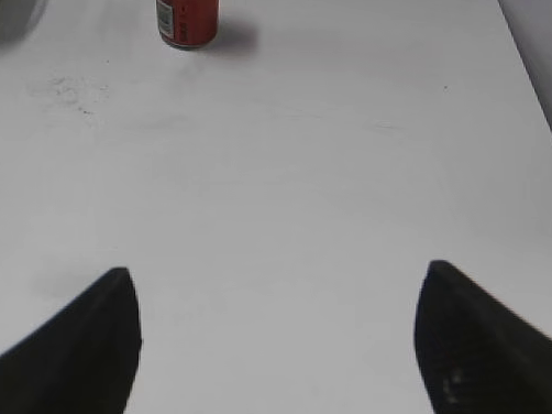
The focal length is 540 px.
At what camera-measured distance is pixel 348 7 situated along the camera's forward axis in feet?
1.875

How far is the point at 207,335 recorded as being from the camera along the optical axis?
0.337m

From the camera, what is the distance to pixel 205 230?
382 millimetres

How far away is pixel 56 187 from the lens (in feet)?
1.280

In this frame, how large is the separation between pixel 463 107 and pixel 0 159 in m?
0.390

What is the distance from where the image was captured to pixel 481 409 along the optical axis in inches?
3.58

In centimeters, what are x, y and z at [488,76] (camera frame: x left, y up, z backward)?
(-21.0, 12.9, -52.9)

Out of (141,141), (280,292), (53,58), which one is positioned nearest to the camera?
(280,292)

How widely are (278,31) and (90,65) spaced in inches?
7.14

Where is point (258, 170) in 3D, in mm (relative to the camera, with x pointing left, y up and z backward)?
(13, 29, -422)

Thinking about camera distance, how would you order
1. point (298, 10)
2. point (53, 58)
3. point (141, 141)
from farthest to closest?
point (298, 10), point (53, 58), point (141, 141)

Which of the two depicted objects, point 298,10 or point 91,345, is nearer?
point 91,345

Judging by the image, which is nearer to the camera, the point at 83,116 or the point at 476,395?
the point at 476,395

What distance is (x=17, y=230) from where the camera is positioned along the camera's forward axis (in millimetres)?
366

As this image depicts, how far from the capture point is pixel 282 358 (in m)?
0.334

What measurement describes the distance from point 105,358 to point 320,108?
396mm

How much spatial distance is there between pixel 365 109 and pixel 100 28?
255 mm

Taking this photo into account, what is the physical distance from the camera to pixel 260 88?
47.9 centimetres

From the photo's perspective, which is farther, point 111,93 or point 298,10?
point 298,10

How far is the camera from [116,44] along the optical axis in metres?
0.490

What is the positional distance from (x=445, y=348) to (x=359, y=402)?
0.237m

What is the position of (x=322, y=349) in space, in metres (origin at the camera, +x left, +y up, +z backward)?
(-0.029, -0.089, -0.340)

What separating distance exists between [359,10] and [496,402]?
0.544 meters
